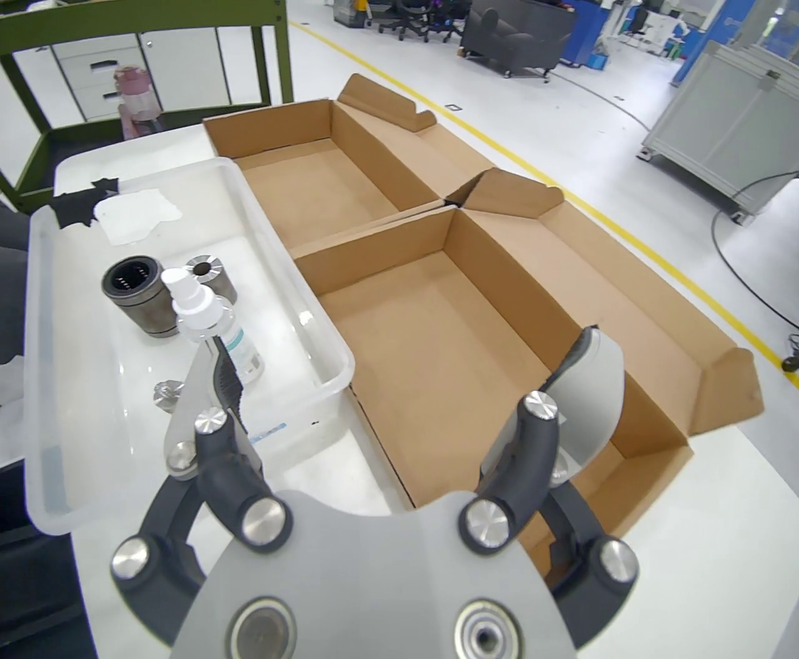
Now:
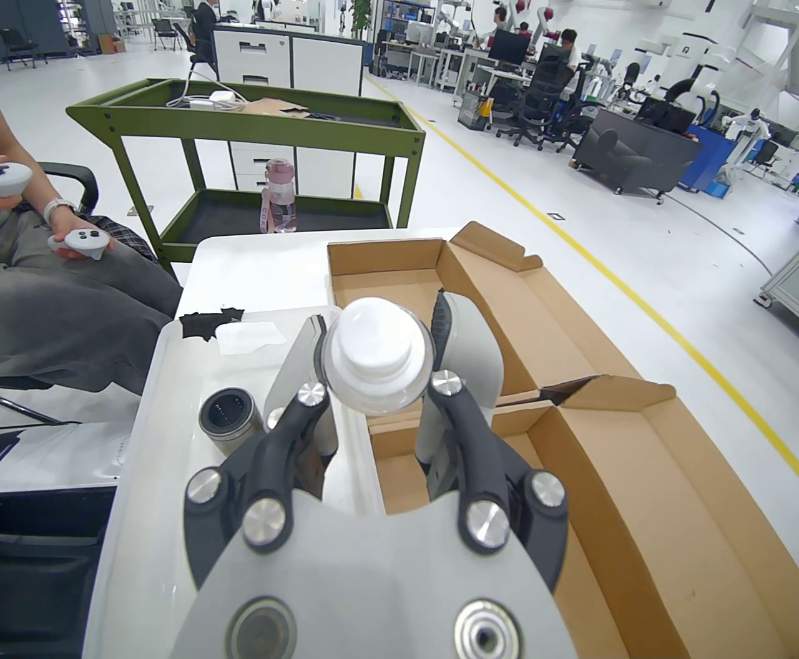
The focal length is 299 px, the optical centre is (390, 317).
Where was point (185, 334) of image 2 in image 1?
[61, 223]
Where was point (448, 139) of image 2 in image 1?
[328, 41]
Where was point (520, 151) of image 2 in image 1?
[407, 45]
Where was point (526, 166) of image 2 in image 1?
[415, 60]
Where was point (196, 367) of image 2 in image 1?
[92, 267]
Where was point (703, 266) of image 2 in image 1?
[590, 135]
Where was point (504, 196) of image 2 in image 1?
hidden
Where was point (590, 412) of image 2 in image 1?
[493, 215]
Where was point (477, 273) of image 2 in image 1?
[371, 125]
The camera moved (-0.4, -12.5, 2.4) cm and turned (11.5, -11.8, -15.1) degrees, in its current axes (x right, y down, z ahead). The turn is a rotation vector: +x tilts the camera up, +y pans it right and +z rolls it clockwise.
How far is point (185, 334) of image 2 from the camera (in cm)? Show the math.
Same point in image 1: (61, 223)
Lens distortion: too large to triangulate
Depth ≈ 33.0 cm
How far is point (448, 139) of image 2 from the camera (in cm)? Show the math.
Same point in image 1: (328, 41)
Lens distortion: too large to triangulate
Depth ≈ 340.1 cm
